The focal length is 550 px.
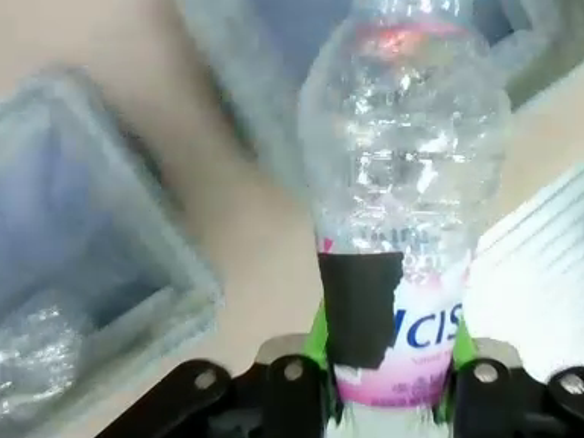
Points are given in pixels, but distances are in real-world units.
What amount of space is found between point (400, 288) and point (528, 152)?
1.426ft

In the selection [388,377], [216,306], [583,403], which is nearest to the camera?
[583,403]

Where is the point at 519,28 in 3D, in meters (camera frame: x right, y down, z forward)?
(0.199, -0.167, 0.438)

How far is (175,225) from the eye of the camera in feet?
1.253

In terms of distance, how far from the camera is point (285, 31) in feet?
1.331

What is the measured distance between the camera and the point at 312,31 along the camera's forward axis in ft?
1.344

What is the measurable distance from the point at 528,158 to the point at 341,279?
437 mm

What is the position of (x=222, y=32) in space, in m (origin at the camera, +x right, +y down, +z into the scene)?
(-0.053, -0.136, 0.390)

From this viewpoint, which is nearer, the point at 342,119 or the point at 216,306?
the point at 342,119

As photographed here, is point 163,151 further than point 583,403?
Yes

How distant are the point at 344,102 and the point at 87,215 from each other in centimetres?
35.8

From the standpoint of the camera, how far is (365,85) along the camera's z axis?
105mm

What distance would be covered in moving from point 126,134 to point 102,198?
0.053m

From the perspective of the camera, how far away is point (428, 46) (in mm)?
103

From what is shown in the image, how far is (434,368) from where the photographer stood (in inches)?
4.58

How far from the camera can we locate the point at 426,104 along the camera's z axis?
0.335ft

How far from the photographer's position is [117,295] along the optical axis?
44.5 centimetres

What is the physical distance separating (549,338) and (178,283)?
0.581 meters

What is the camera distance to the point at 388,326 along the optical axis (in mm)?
112

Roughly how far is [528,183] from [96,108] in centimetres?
38.9

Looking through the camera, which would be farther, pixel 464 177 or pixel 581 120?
pixel 581 120

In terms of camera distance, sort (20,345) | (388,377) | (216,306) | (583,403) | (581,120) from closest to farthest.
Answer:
(583,403), (388,377), (216,306), (20,345), (581,120)

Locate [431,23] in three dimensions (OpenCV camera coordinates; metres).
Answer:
(0.028, -0.040, 0.105)
